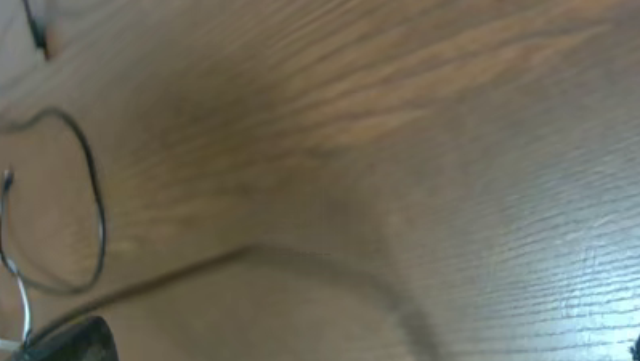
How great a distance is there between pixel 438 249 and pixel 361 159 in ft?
0.25

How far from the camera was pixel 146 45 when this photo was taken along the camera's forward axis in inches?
18.03

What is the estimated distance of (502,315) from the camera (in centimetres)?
30.7

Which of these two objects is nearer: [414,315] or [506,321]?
[506,321]

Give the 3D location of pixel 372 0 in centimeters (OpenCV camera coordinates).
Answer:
(3.3, -11.1, 31.8)

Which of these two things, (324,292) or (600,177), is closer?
(600,177)

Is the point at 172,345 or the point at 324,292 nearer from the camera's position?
the point at 324,292

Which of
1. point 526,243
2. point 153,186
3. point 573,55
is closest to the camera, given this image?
point 573,55

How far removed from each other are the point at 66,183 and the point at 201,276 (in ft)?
0.72

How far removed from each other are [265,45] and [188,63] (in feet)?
0.28

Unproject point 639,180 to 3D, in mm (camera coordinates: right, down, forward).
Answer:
(160, 0, 247)

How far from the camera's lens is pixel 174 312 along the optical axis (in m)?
0.52

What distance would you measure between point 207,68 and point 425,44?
190 millimetres

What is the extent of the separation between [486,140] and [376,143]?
7.5 centimetres

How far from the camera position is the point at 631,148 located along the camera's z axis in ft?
0.81

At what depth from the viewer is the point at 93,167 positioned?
1.801 ft

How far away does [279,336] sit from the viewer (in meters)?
0.43

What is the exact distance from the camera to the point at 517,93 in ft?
0.90

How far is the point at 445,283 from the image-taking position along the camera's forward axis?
327 mm

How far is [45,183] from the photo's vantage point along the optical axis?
0.62 meters

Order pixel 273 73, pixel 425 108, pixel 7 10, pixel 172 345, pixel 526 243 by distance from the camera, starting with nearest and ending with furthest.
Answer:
1. pixel 526 243
2. pixel 425 108
3. pixel 273 73
4. pixel 172 345
5. pixel 7 10

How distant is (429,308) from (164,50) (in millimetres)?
299

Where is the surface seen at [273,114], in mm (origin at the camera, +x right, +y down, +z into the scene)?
(-33, -48, 386)
